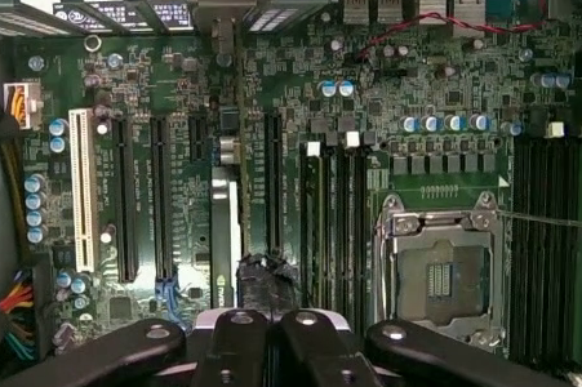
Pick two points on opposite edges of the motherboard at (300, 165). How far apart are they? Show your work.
True span ≈ 27.3 cm
Opposite edges: (25, 162), (513, 168)
Span in the image = √((513 − 25)² + (168 − 162)²) = 488 px
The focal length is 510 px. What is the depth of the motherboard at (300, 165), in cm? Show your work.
Depth = focal length × true span ÷ span in the image = 510 × 27.3 ÷ 488 = 28.5 cm
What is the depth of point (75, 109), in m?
0.273
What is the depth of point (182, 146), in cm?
27.8
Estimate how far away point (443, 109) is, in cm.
28.5
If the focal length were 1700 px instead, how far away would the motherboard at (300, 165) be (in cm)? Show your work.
Depth = focal length × true span ÷ span in the image = 1700 × 27.3 ÷ 488 = 95.1 cm
